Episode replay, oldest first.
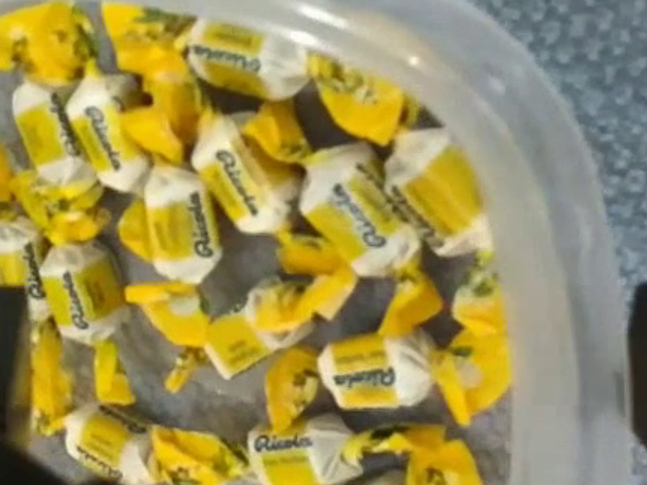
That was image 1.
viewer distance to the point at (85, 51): 229 millimeters.
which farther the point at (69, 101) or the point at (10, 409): The point at (69, 101).
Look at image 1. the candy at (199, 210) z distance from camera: 225 millimeters.
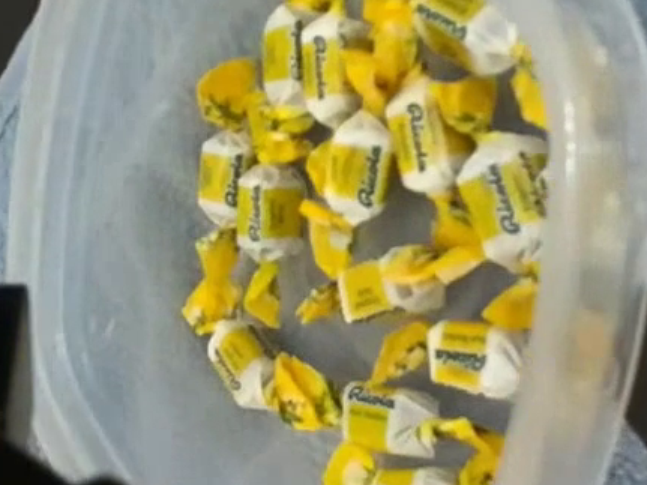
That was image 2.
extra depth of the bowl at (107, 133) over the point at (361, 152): 42 millimeters.
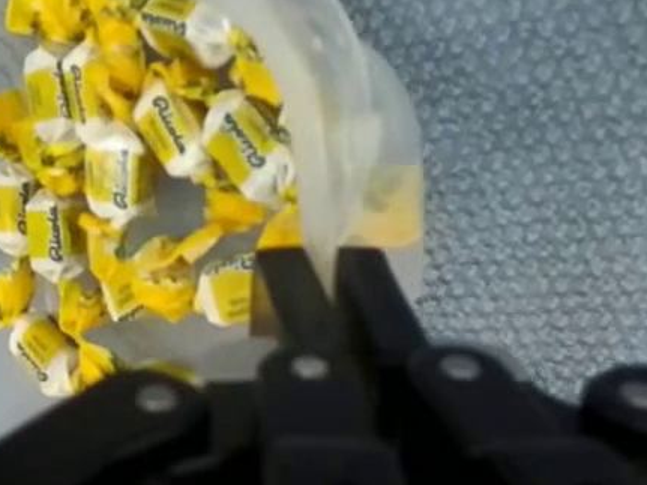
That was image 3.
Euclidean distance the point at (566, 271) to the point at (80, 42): 114 millimeters.
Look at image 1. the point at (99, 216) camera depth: 246 millimeters.
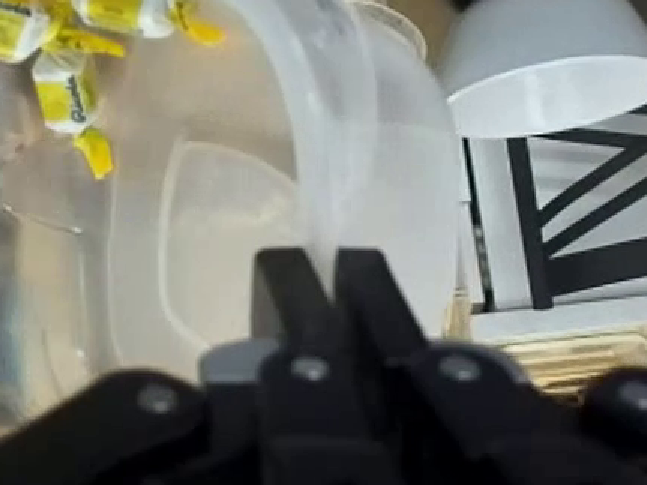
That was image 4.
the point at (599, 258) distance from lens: 1491 millimeters.
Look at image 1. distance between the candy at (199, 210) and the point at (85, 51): 42 millimeters.
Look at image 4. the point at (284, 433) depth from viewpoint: 113 millimeters.
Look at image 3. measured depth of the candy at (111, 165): 218 millimeters.
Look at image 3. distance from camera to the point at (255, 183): 203 millimeters.
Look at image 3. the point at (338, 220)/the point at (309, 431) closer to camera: The point at (309, 431).
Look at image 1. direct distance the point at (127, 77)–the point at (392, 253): 66 millimeters.
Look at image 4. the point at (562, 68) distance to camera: 745 millimeters.
